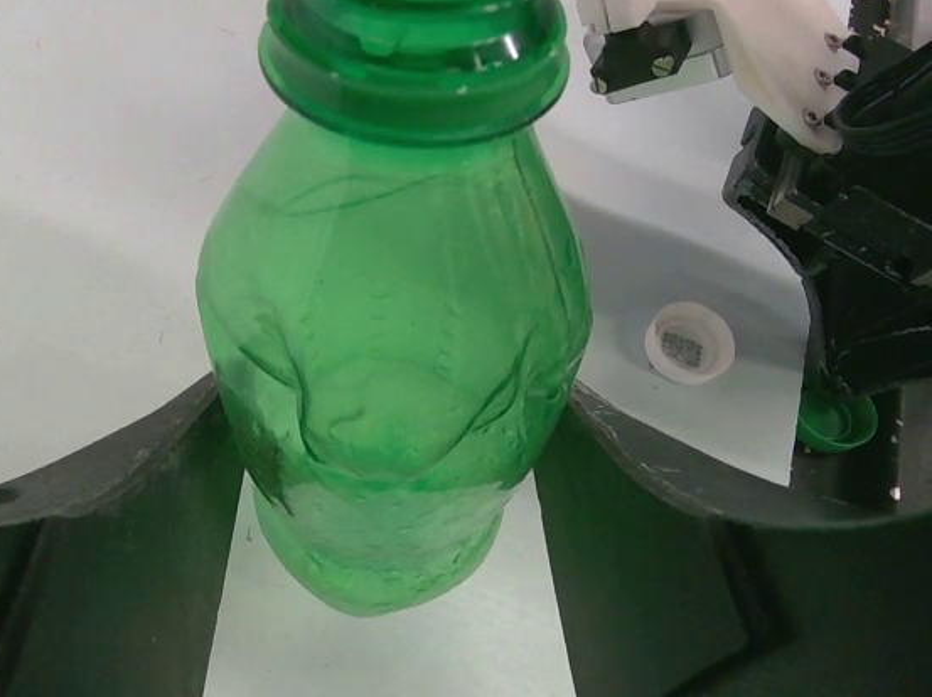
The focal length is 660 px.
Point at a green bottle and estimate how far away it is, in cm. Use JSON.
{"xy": [393, 310], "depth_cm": 9.1}
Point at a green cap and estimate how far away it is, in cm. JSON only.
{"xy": [838, 425], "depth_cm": 24.6}
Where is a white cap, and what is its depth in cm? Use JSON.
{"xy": [690, 344], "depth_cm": 25.2}
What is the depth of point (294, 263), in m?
0.093
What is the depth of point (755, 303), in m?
0.264
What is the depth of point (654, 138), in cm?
30.3
